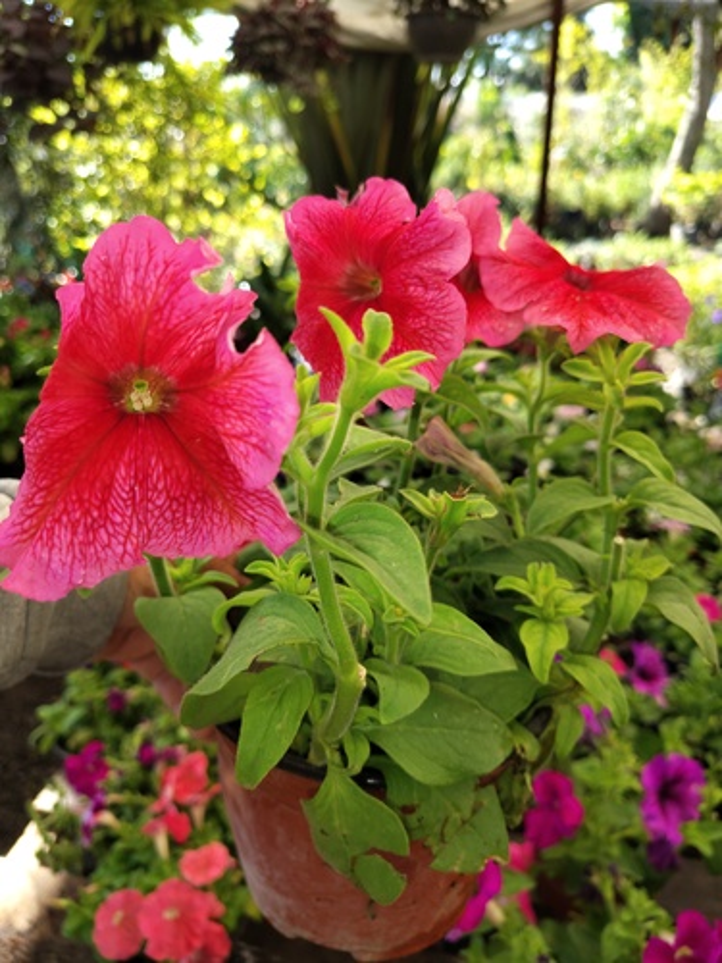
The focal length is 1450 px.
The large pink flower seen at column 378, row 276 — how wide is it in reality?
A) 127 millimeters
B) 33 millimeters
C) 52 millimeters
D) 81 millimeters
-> D
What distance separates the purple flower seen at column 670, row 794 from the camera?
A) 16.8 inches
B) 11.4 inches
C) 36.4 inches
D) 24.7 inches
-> C
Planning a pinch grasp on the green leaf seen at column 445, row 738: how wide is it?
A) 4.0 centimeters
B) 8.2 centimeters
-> A
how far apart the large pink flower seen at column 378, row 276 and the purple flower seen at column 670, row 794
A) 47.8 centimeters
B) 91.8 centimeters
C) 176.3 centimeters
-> A
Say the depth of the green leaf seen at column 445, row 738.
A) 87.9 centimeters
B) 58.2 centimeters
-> B
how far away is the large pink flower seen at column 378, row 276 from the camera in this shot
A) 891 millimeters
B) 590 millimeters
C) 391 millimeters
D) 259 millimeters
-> B
